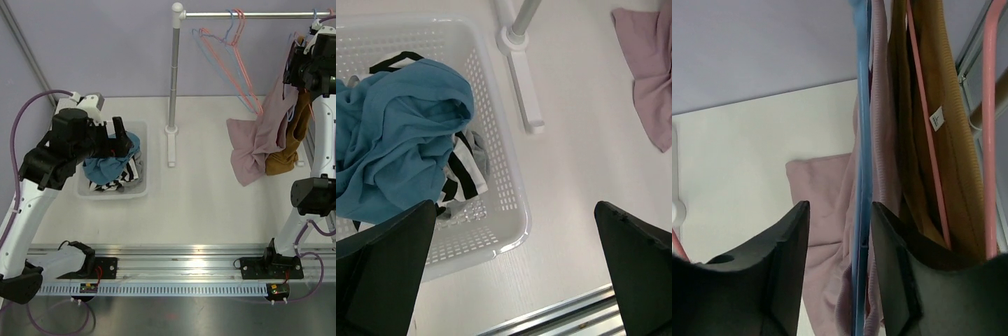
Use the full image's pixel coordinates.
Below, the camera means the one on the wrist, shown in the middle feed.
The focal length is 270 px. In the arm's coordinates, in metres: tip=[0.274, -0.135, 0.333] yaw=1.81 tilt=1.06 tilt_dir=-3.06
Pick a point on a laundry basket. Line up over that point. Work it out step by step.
Laundry basket: pixel (498, 203)
Where the gripper would land: (466, 213)
Gap right in the image ≈ 0.046 m
Gap up in the image ≈ 0.014 m
Image right, in the arm's axes = (cos(yaw), sin(yaw)) = (cos(1.81), sin(1.81)) = (-0.237, 0.972)
Image up, in the arm's axes = (-sin(yaw), cos(yaw)) = (-0.972, -0.237)
Move = gap right × image right + gap up × image up = 0.046 × (-0.237, 0.972) + 0.014 × (-0.972, -0.237) = (-0.025, 0.041) m
Target = tip + move = (0.274, -0.135) + (-0.025, 0.041) = (0.249, -0.094) m
Distance to move = √((-0.025)² + 0.041²) = 0.048 m
Lined up to begin with (within 0.02 m)? 0.048 ≥ 0.02, so no
